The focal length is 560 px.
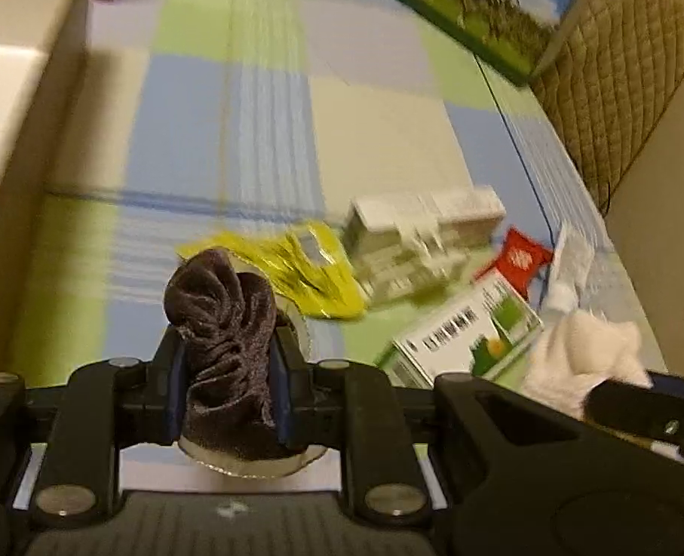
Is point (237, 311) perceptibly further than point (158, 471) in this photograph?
No

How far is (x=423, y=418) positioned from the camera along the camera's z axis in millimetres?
99

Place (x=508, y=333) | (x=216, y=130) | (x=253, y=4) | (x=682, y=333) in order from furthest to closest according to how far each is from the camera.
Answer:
(x=682, y=333)
(x=253, y=4)
(x=216, y=130)
(x=508, y=333)

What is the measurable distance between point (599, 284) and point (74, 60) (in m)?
0.477

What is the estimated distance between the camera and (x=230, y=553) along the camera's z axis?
56 mm

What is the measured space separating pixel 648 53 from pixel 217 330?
0.972m

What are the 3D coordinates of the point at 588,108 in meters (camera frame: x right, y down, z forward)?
(0.445, -0.277, 0.891)

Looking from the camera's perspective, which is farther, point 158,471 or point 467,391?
point 158,471

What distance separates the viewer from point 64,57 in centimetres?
29.3

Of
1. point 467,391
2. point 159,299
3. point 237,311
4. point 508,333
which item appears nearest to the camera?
point 467,391

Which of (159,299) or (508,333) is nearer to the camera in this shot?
(159,299)

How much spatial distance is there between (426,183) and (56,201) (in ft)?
0.969

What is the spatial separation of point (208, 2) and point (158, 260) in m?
0.327

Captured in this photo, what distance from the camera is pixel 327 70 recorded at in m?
0.513

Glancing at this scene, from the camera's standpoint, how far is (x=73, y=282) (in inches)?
12.08

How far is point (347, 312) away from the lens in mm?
363

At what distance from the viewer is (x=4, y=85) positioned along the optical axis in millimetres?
361

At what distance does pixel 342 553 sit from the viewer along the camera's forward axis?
0.058m

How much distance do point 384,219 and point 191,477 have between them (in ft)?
0.667

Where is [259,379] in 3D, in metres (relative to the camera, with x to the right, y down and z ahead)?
(-0.019, 0.024, 0.132)

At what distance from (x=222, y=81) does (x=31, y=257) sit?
0.235 m

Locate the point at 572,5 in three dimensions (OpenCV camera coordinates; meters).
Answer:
(0.271, -0.287, 0.539)

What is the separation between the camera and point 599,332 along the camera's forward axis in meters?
0.227
